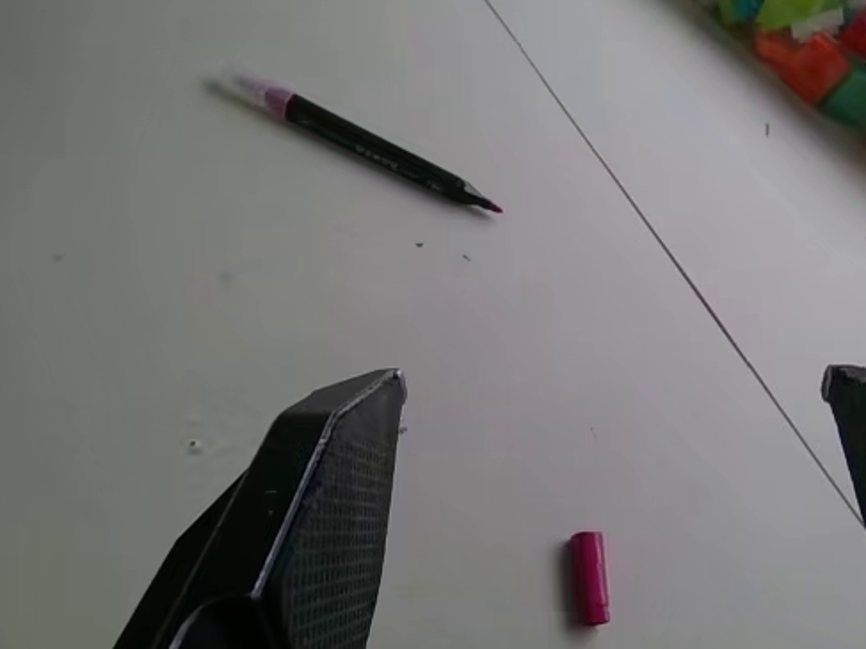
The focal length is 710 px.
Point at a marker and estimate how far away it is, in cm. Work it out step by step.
Position in the image: (258, 93)
Endpoints: (223, 75), (496, 205)
Span in the image = sqrt((496 - 223)^2 + (205 - 75)^2) = 302 px
Actual span ≈ 13.5 cm
Distance = focal length * actual span / span in the image = 710 * 13.5 / 302 = 31.7 cm
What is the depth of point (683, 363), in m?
0.331
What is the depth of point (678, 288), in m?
0.354
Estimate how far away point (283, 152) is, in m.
0.303
